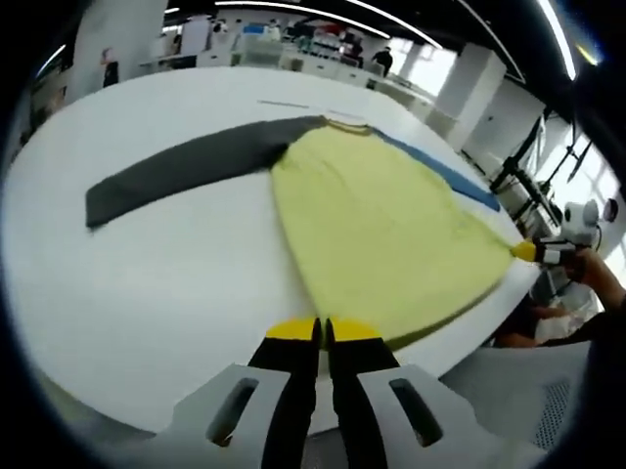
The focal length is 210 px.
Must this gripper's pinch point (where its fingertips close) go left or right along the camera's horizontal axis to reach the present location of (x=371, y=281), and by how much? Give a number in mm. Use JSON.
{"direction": "right", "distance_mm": 45}

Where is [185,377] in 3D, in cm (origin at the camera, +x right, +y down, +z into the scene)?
(-9.2, 10.0, 9.0)

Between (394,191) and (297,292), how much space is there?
20.4cm

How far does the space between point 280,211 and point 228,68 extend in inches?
37.04

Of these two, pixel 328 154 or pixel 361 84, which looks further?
pixel 361 84

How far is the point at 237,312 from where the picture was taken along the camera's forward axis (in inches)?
5.28

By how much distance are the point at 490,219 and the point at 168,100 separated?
86.7cm

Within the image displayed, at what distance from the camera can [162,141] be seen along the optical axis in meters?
0.236

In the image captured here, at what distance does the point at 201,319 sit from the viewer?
12.1 cm

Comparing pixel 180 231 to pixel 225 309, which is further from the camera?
pixel 180 231

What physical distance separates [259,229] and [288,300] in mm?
73

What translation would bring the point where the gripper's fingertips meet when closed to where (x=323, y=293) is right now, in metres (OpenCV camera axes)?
(0.004, -0.002, 0.028)

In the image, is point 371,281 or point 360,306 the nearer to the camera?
point 360,306

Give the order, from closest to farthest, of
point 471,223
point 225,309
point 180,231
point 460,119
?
1. point 225,309
2. point 180,231
3. point 471,223
4. point 460,119

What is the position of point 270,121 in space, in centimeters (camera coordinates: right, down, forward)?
(-9.6, -20.2, 34.2)

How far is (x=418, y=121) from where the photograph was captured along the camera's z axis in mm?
749

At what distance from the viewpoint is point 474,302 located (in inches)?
7.80

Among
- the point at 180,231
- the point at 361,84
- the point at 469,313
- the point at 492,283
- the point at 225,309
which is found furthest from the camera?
the point at 361,84

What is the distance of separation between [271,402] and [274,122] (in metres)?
0.396

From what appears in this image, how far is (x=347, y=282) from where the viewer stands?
0.165m

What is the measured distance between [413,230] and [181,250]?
0.251 m

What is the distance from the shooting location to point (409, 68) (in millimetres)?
3850

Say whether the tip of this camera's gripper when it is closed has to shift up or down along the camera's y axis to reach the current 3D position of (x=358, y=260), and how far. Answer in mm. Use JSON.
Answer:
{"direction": "up", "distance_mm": 23}

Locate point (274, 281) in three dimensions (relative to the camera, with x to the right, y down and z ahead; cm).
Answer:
(-3.8, 4.1, 15.9)

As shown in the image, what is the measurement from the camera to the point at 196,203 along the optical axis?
0.603 feet

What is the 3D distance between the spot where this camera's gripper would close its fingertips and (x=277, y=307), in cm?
3.9

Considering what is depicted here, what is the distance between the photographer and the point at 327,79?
83.6 centimetres
